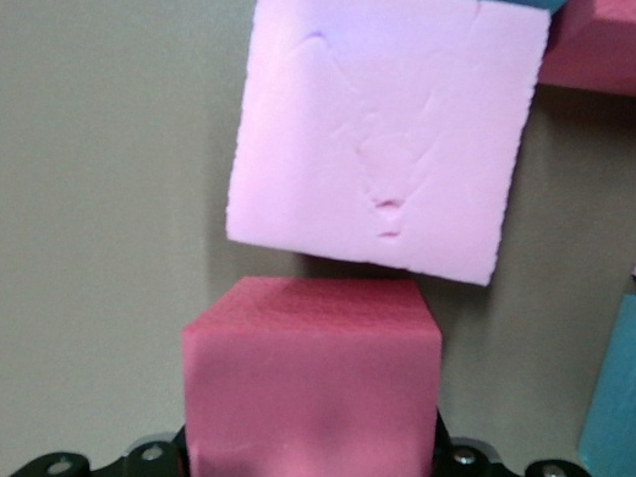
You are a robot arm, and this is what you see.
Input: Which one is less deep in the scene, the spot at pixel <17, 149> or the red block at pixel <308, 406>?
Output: The red block at pixel <308, 406> is the nearer one.
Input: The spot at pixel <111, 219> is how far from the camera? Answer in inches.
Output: Around 7.1 inches.
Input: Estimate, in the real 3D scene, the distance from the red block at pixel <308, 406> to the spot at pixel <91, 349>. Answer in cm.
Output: Approximately 11.6 centimeters.
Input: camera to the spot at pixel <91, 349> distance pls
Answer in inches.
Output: Close to 7.4 inches.
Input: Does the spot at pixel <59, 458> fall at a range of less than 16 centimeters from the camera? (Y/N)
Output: Y
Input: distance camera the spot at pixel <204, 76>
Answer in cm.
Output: 16.7 centimeters or so.
